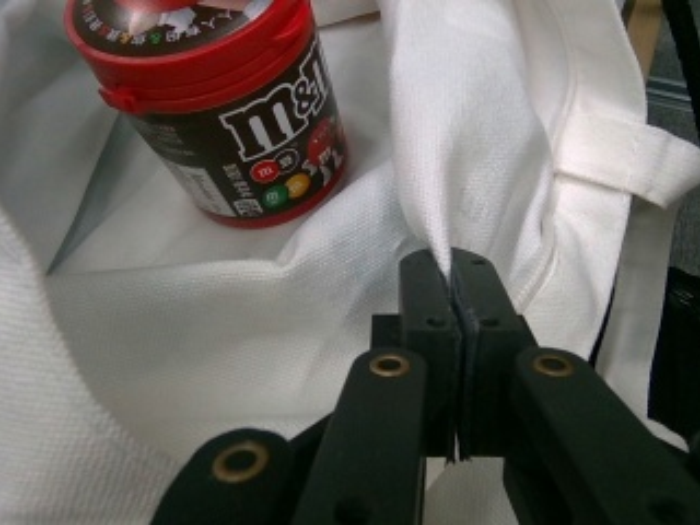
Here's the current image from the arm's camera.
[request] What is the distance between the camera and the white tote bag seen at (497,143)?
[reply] 12.7 centimeters.
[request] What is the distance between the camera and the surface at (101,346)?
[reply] 13.6 centimeters.
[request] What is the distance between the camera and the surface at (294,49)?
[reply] 13.1 centimeters.
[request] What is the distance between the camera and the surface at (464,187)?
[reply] 12.3 centimeters.
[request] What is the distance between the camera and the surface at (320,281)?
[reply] 12.6 centimeters.
